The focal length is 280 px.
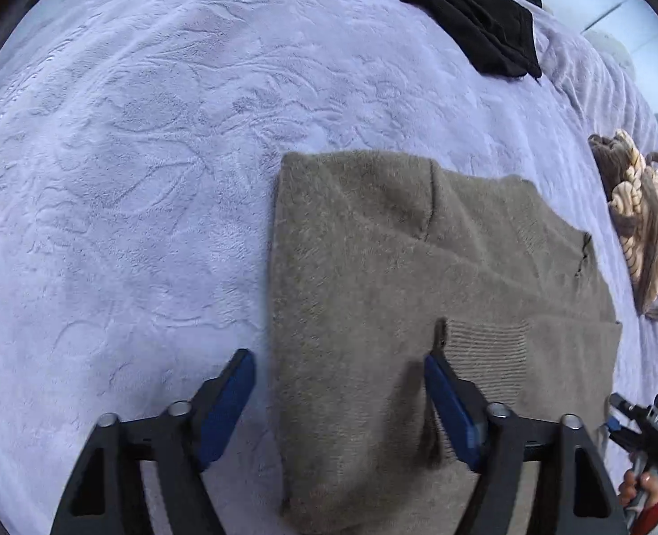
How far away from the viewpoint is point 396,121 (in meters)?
0.148

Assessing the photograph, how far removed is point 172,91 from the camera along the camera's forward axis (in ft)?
0.331

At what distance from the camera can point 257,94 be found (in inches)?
4.58

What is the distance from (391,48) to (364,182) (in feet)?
0.512

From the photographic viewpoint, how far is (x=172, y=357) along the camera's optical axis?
91mm

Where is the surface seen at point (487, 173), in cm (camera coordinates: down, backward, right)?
(-7.0, -16.8, 11.5)

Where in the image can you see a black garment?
[479, 16]

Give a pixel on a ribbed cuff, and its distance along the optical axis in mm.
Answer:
(489, 356), 128 mm

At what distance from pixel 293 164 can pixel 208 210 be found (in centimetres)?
4.1

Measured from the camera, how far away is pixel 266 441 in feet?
0.308

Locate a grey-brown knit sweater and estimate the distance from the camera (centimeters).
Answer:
(381, 253), 12.2 centimeters

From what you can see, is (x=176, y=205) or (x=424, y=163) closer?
(x=176, y=205)

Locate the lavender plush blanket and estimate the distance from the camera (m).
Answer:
[136,177], 0.095 m

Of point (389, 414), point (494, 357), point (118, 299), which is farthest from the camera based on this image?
point (494, 357)

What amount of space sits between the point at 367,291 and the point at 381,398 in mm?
48

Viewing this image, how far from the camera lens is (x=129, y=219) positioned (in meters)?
0.094

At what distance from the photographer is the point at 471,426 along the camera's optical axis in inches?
2.42

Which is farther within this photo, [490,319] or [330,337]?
[490,319]

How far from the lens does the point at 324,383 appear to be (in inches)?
4.00

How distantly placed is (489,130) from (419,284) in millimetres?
168

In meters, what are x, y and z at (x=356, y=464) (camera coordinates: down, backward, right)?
(0.087, -0.099, 0.012)
